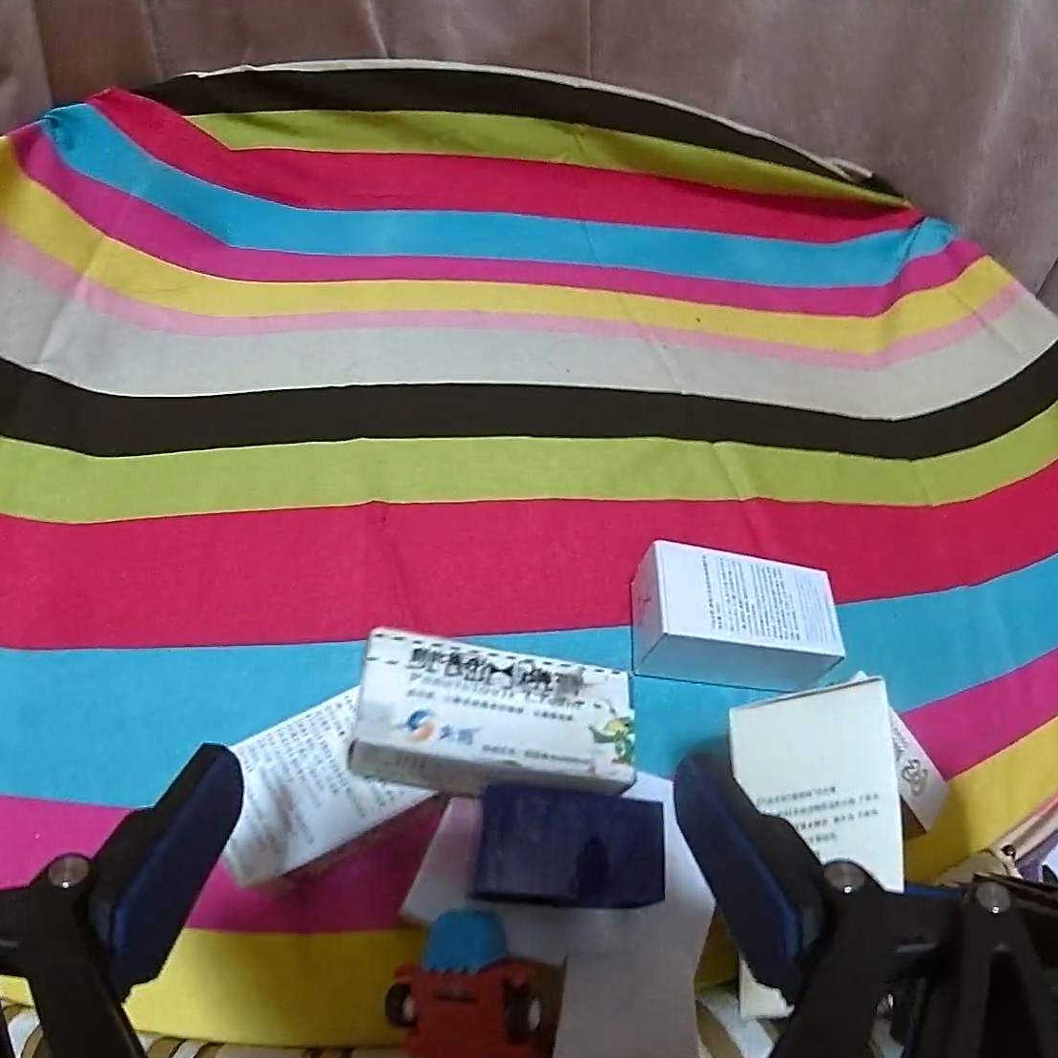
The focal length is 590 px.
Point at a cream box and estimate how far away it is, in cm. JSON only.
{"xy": [815, 785], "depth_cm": 13.5}
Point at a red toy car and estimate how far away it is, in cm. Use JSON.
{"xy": [471, 1038], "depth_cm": 11.0}
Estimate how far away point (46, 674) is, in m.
0.194
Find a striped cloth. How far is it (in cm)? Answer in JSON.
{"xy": [357, 528], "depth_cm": 24.6}
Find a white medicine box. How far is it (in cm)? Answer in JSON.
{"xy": [495, 723], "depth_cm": 14.1}
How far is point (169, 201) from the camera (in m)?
0.319
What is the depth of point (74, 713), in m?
0.189
